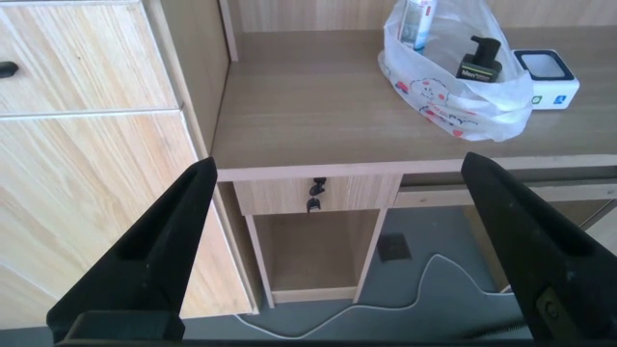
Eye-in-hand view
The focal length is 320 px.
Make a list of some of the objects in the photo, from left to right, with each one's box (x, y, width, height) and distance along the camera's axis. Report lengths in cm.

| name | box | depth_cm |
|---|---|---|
| light wood cabinet | [0, 1, 178, 115] | 33.8 |
| light wood cabinet | [0, 111, 253, 217] | 48.3 |
| light wood cabinet | [234, 174, 167, 41] | 56.5 |
| light wood cabinet | [247, 209, 140, 98] | 99.5 |
| white plastic bag | [378, 0, 155, 142] | 46.7 |
| white spray can | [399, 0, 39, 53] | 55.2 |
| light wood cabinet | [463, 200, 154, 91] | 72.0 |
| small white box | [513, 50, 67, 60] | 54.8 |

